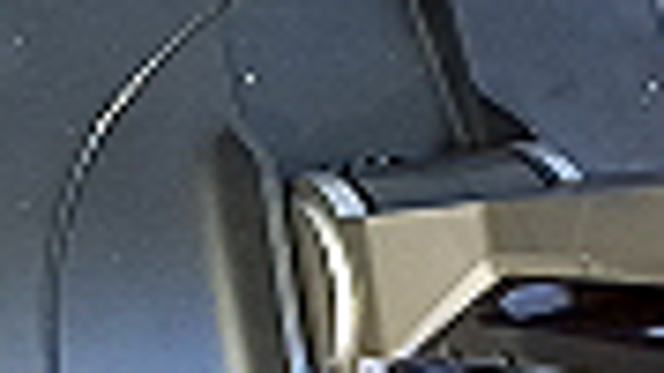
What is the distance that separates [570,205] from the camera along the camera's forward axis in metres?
0.245

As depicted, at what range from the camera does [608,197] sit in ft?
0.760

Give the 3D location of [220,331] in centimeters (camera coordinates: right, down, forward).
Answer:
(-6.9, 8.9, 40.5)

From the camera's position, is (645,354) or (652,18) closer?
(645,354)

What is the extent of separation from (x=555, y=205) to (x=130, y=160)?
25.8 centimetres

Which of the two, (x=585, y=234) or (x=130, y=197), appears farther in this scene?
(x=130, y=197)

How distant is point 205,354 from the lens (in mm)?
399

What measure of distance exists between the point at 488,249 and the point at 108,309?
22.4 cm

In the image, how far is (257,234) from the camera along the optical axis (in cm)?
41.2

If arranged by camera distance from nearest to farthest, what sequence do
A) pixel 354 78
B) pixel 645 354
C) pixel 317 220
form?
pixel 645 354 < pixel 317 220 < pixel 354 78

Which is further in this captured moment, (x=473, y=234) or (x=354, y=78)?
(x=354, y=78)

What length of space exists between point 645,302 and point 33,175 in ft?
1.064

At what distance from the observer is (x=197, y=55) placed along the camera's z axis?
440 millimetres

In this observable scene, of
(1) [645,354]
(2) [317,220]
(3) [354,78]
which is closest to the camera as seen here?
(1) [645,354]

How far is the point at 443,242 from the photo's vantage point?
0.978 feet

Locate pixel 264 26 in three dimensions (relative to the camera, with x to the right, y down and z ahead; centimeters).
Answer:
(-5.1, -12.2, 50.3)

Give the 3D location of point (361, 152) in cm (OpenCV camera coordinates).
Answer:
(2.1, -2.5, 50.2)

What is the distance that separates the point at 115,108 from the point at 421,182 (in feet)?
0.617

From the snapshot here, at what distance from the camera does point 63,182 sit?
1.268 ft

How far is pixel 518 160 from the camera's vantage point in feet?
1.408

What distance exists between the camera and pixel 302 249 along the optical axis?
15.18 inches

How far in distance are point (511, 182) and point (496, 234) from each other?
13.9 centimetres

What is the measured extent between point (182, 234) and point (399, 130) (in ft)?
0.644
